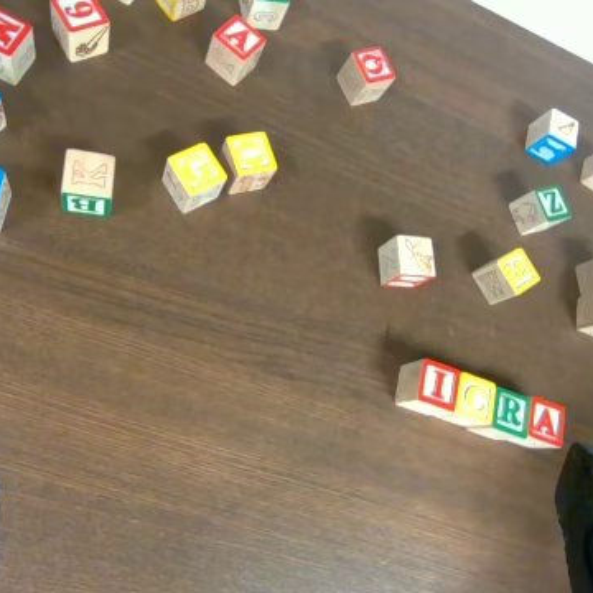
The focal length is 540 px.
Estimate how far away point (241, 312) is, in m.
0.37
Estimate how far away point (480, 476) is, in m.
0.39
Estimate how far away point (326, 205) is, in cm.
41.3
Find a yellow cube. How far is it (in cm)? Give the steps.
Pixel: (247, 147)
Edges: (246, 133), (255, 190)
Size in pixels = √((255 - 246)² + (190 - 133)²) = 58 px
Actual size ≈ 4.0 cm
Depth = focal length · actual size / size in pixels = 540 · 4.0 / 58 = 37.2 cm
